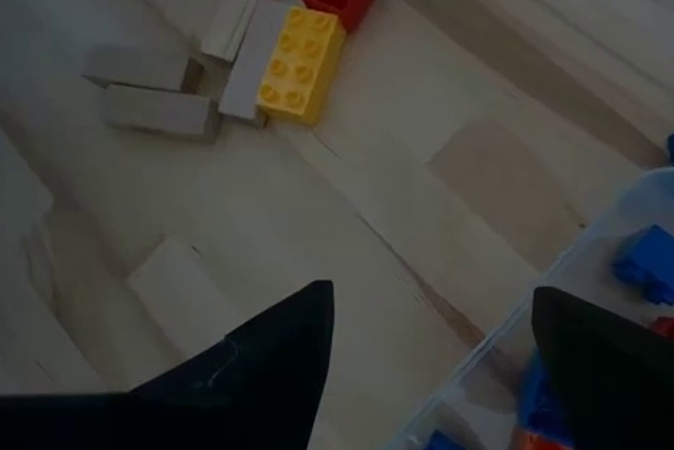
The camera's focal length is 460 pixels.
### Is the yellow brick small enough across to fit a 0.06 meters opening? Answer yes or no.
Yes

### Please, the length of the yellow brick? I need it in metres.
Roughly 0.066 meters

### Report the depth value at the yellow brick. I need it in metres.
Roughly 0.264 meters

